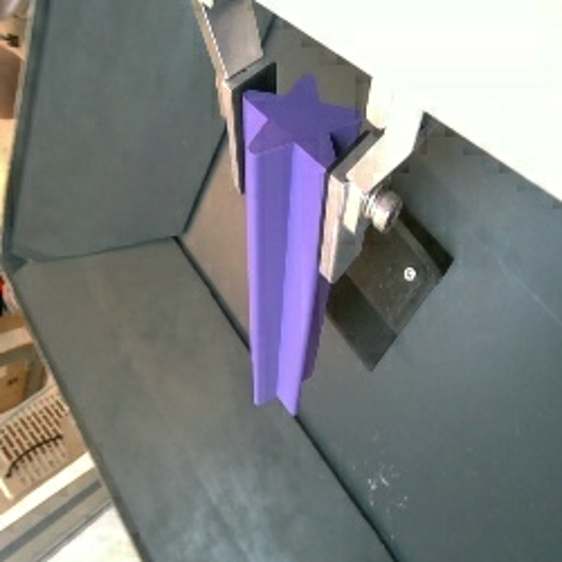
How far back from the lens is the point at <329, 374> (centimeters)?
41.0 centimeters

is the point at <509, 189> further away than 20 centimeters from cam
yes

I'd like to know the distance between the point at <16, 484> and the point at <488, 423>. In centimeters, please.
118.2 centimeters

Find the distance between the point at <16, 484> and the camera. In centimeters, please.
96.8 centimeters

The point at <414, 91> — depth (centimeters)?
7.2 centimeters

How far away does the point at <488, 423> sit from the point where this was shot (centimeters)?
32.9 centimeters

